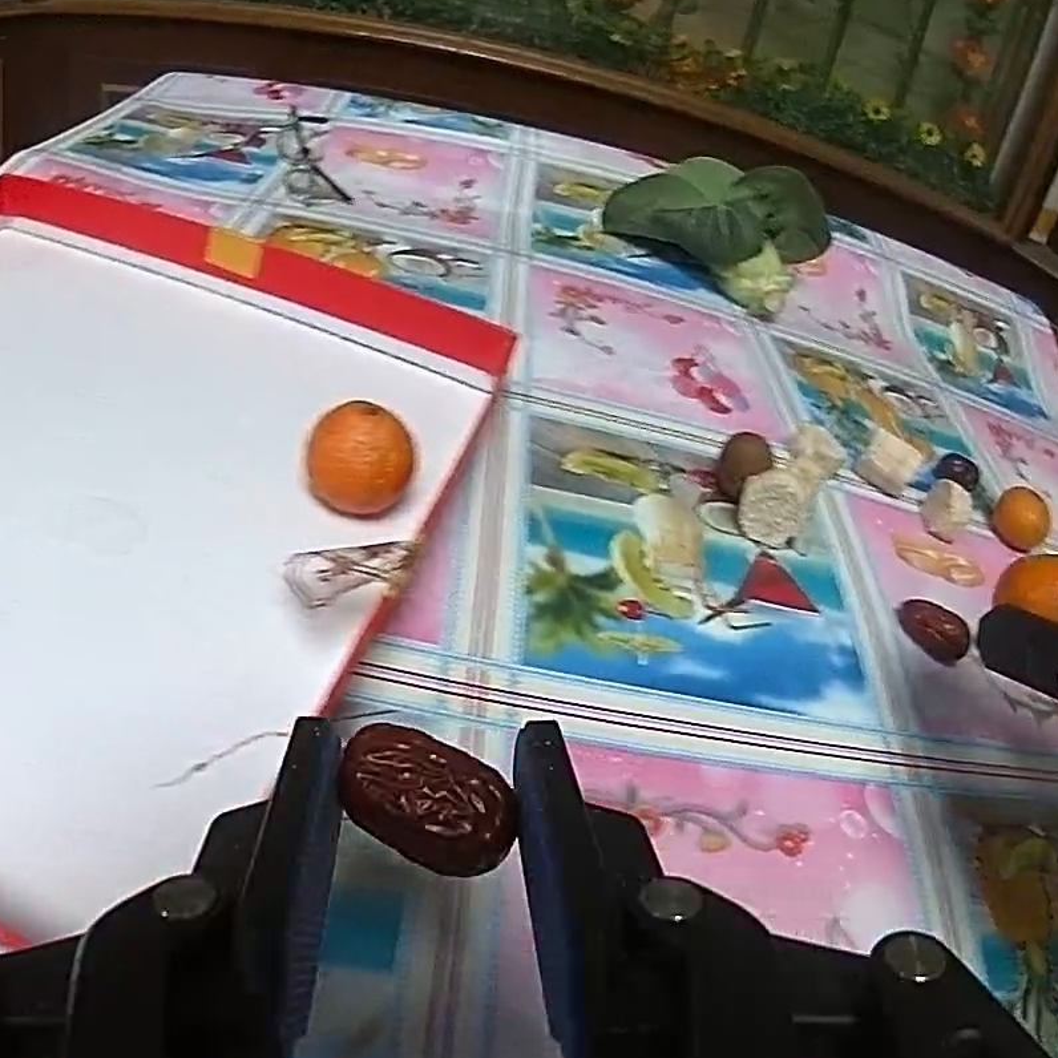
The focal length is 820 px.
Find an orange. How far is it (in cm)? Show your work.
Pixel: (358, 456)
Edges: (333, 510), (384, 409)
Span in the image = √((384 - 333)² + (510 - 409)²) = 113 px
Physical span ≈ 3.2 cm
Distance = focal length · physical span / span in the image = 820 · 3.2 / 113 = 23.2 cm
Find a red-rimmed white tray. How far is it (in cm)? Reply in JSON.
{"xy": [55, 396], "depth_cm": 25.1}
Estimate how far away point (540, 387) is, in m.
0.325
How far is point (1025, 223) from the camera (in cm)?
109.7
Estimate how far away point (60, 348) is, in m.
0.271
